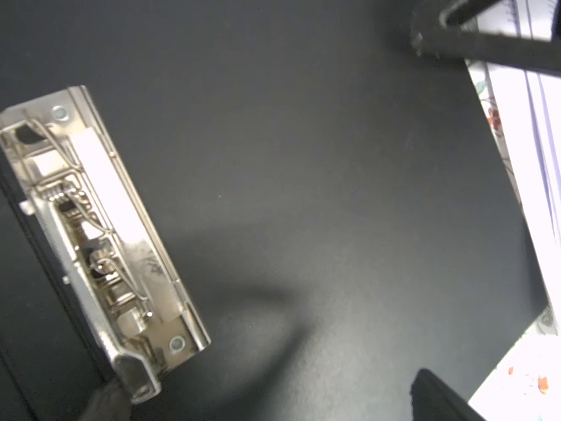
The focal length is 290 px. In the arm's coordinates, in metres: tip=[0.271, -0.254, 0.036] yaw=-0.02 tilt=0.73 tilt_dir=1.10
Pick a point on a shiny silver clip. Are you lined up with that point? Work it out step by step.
Shiny silver clip: pixel (85, 204)
Going straight down, the gripper lands at: (249, 370)
Offset right in the image ≈ -0.060 m
Offset up in the image ≈ 0.057 m
Image right, in the arm's axes = (cos(yaw), sin(yaw)) = (cos(-0.02), sin(-0.02)) = (1.000, -0.020)
Image up, in the arm's axes = (-sin(yaw), cos(yaw)) = (0.020, 1.000)
Move = offset right × image right + offset up × image up = -0.060 × (1.000, -0.020) + 0.057 × (0.020, 1.000) = (-0.059, 0.058) m
Target = tip + move = (0.271, -0.254) + (-0.059, 0.058) = (0.212, -0.196) m
Length of the move = √((-0.059)² + 0.058²) = 0.083 m
Lined up (within 0.02 m)? 0.083 ≥ 0.02, so no
